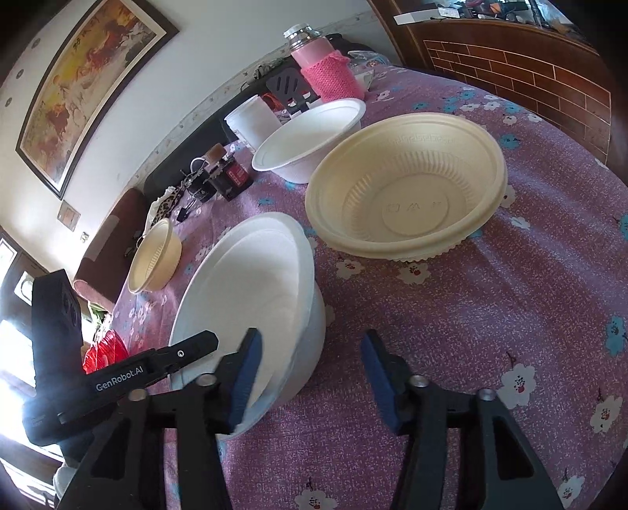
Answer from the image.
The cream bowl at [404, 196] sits 18cm from the camera.
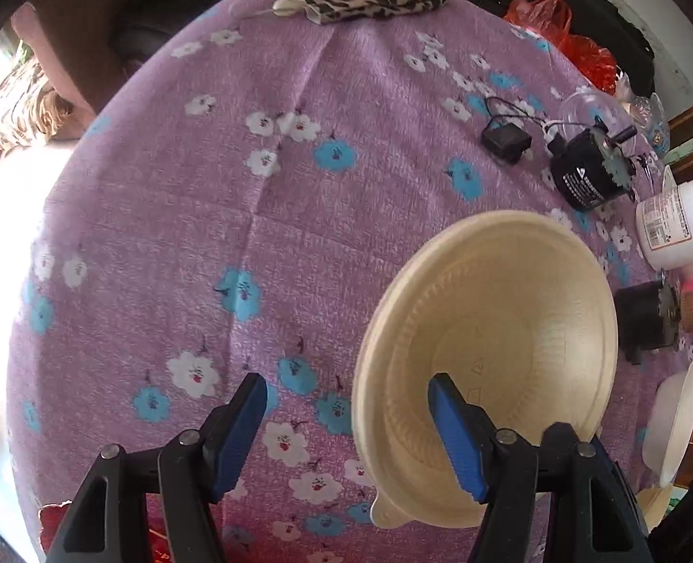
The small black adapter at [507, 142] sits 16cm from the camera.
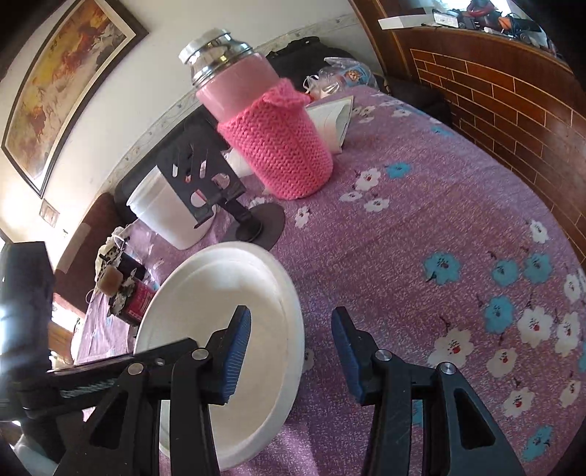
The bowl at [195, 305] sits 17cm from the camera.
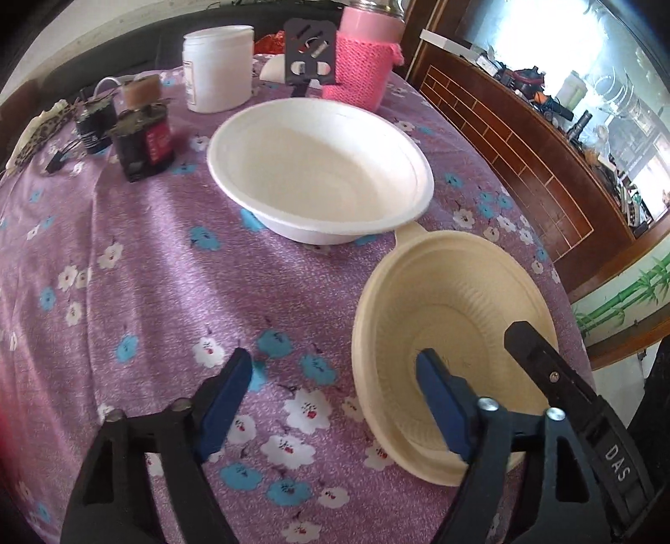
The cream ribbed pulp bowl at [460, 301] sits 17cm from the camera.
